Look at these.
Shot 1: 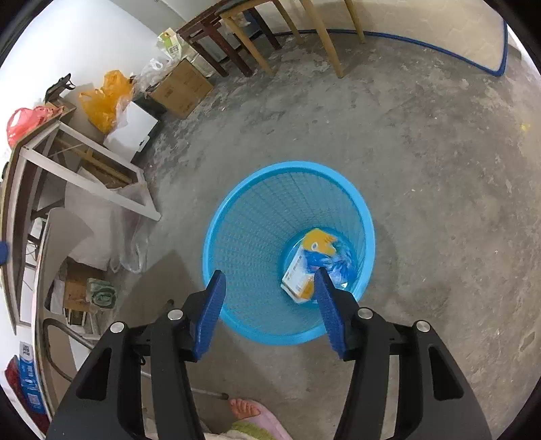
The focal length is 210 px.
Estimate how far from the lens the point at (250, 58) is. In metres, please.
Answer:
The point at (250, 58) sits about 0.987 metres away.
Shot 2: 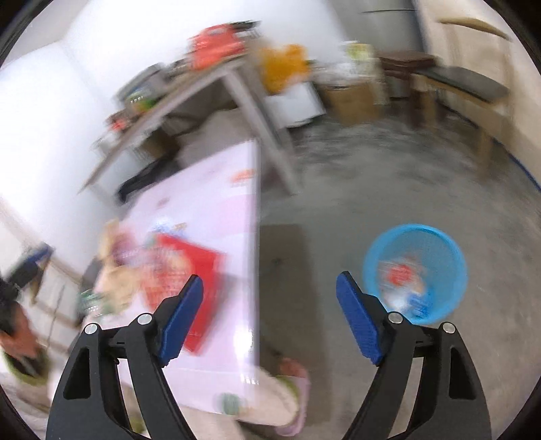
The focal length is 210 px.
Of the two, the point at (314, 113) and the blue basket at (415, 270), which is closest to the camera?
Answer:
Closer: the blue basket at (415, 270)
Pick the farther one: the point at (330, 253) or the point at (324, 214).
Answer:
The point at (324, 214) sits farther back.
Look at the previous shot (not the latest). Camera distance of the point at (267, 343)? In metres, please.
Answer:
Depth: 0.221 metres.
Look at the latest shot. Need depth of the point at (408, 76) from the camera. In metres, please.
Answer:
The point at (408, 76) sits about 0.691 metres away.
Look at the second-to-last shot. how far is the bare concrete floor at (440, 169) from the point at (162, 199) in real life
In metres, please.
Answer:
About 1.047 metres, straight-line.
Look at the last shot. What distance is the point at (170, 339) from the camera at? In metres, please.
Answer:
It's about 0.070 metres away.
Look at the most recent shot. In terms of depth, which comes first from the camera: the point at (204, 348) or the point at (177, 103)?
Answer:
I'd say the point at (204, 348).
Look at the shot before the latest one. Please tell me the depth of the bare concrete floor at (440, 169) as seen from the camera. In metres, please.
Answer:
That's 0.358 metres.
